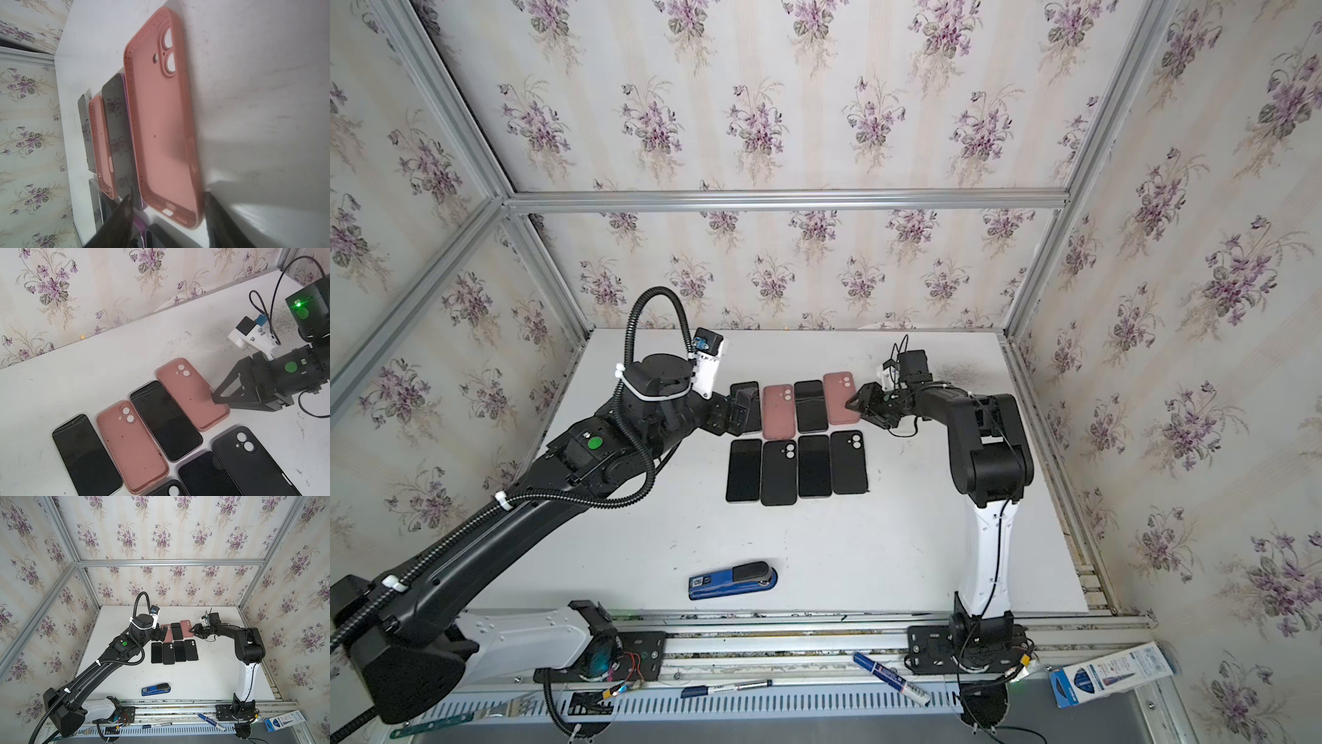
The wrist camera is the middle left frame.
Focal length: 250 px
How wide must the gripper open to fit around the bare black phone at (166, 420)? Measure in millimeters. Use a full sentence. The physical width of the bare black phone at (166, 420) comes out to 71 millimeters.
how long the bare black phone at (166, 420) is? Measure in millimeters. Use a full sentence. In the real world, the longest dimension of the bare black phone at (166, 420) is about 144 millimeters.
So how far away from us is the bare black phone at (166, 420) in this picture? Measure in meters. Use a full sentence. The camera is separated from the bare black phone at (166, 420) by 0.452 meters.
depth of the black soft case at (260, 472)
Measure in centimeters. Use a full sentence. Measured from the camera, the black soft case at (260, 472) is 39.1 centimeters away.
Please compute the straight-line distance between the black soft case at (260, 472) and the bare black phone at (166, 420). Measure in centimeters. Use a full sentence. The black soft case at (260, 472) and the bare black phone at (166, 420) sit about 16.8 centimeters from each other.
